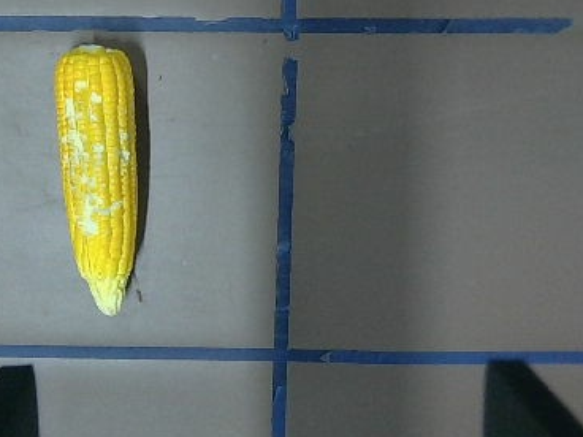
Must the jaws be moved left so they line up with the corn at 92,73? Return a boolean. true
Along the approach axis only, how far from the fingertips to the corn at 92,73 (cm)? 30.4 cm
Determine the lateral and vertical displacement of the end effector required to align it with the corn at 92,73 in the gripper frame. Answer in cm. 7.8 cm left and 5.2 cm up
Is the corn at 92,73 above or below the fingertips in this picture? above
